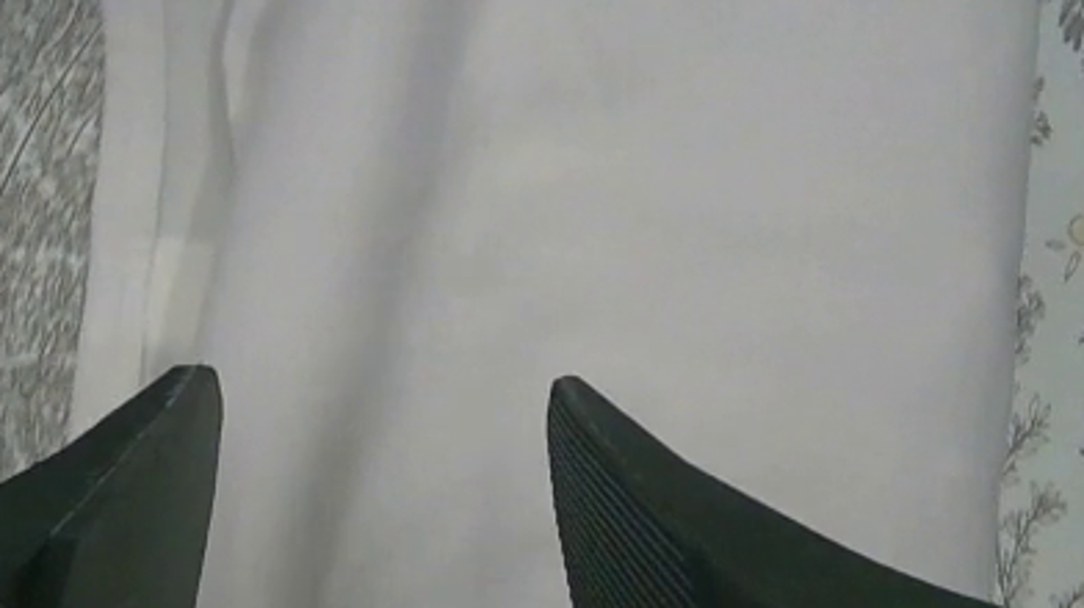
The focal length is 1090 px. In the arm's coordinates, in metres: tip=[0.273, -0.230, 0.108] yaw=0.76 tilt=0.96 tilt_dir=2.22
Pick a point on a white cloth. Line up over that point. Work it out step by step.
White cloth: at (526, 114)
Where the gripper would land: (325, 379)
Offset right in the picture ≈ 0.045 m
Offset up in the picture ≈ 0.058 m
Picture right, in the arm's axes = (cos(yaw), sin(yaw)) = (cos(0.76), sin(0.76)) = (0.725, 0.689)
Picture up, in the arm's axes = (-sin(yaw), cos(yaw)) = (-0.689, 0.725)
Move = offset right · picture right + offset up · picture up = 0.045 · (0.725, 0.689) + 0.058 · (-0.689, 0.725) = (-0.007, 0.073) m
Goal = tip + move = (0.273, -0.230) + (-0.007, 0.073) = (0.266, -0.157) m
Length of the move = √((-0.007)² + 0.073²) = 0.073 m
Already lined up (within 0.02 m)? 0.073 ≥ 0.02, so no
